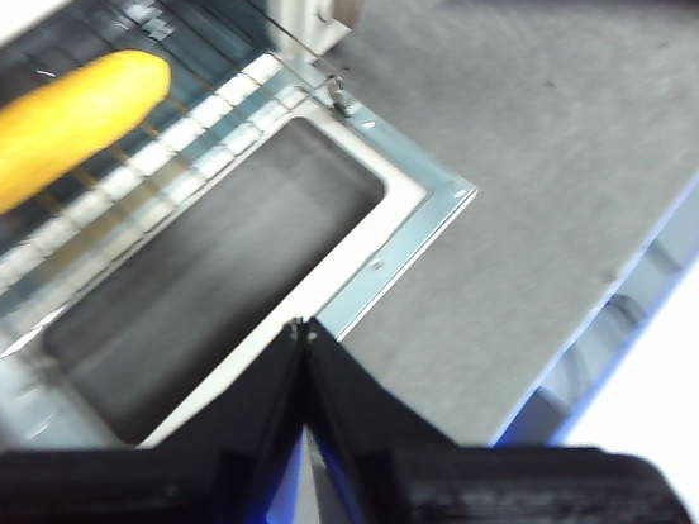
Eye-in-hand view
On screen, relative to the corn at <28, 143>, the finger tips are lower.
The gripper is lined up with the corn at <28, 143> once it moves 137 mm to the left and 7 mm up.
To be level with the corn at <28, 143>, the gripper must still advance 177 mm.
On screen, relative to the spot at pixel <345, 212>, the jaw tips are lower.
